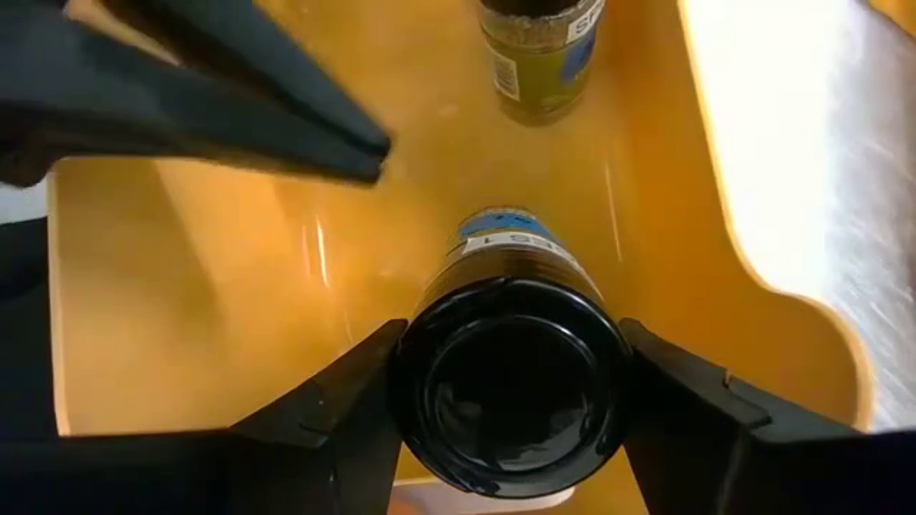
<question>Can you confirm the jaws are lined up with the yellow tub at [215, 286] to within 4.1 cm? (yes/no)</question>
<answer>no</answer>
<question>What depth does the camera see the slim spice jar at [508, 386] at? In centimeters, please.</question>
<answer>8.3</answer>
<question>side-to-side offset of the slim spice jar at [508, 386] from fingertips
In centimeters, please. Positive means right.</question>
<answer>-0.3</answer>
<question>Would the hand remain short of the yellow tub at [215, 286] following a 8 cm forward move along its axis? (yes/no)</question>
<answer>no</answer>
